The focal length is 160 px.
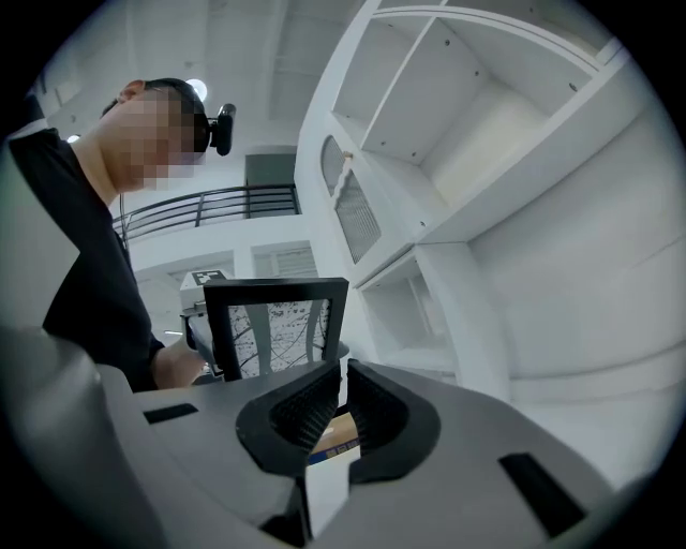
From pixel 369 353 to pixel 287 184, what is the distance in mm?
2989

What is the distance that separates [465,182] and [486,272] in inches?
10.32

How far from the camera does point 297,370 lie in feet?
0.298

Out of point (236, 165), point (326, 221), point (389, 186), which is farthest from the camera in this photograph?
point (236, 165)

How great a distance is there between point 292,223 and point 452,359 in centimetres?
235.3

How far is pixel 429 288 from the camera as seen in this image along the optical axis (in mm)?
291

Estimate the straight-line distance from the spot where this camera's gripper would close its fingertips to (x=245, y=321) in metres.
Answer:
0.072

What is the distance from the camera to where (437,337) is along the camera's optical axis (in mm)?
526

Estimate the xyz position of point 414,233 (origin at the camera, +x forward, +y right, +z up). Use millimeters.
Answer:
(311, 147, 101)

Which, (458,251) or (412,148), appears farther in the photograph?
(412,148)

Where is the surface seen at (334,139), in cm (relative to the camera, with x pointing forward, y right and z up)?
(47.9, -3.0, 52.1)

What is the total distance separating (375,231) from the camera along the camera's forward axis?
1.315 ft

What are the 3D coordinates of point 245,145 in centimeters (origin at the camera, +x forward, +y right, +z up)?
(253.0, -206.9, 292.6)

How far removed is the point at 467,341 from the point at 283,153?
14.514 feet

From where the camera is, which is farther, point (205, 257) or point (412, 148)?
point (205, 257)

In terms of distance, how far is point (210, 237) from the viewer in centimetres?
177.0

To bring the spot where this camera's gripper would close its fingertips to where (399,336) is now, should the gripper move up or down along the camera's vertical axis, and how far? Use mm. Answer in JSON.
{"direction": "down", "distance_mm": 134}

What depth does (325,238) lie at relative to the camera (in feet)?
4.976

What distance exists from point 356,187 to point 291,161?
3.658 metres

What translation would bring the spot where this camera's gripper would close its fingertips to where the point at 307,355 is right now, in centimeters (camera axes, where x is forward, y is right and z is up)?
(4.5, -2.9, -2.0)

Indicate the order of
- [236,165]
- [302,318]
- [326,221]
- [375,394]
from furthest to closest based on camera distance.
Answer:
[236,165] > [326,221] > [302,318] > [375,394]

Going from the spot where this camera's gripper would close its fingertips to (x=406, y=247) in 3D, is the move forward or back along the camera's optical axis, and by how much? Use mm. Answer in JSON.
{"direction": "forward", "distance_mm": 209}

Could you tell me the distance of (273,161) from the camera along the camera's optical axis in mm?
2857

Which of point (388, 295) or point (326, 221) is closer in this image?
point (388, 295)

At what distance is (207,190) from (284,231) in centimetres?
200.9

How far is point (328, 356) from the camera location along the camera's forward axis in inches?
6.43

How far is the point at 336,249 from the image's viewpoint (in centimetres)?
129.8
